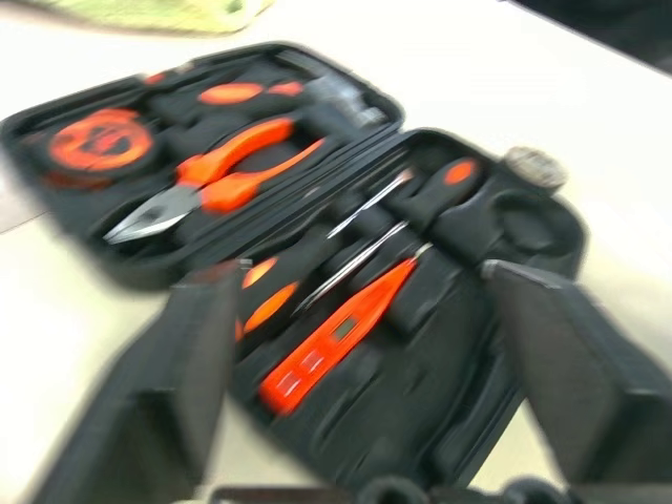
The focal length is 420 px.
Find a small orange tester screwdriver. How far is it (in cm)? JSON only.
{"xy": [290, 382], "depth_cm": 16.4}
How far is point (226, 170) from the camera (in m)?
0.24
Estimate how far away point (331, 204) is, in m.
0.24
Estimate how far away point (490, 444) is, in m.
0.16
